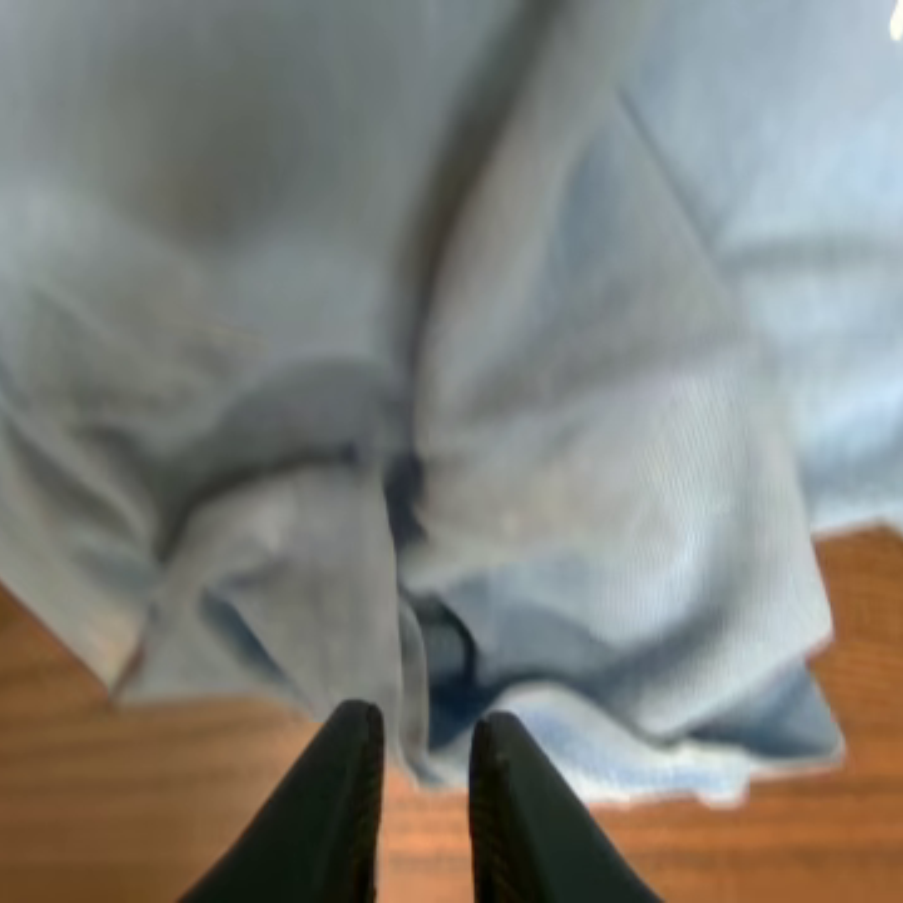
Q: how far do my fingers have to go to hit the blue cloth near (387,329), each way
In cm, please. A rough figure will do. Reply in plain English.
A: 1 centimetre left, 3 centimetres up and 7 centimetres forward from the fingertips.
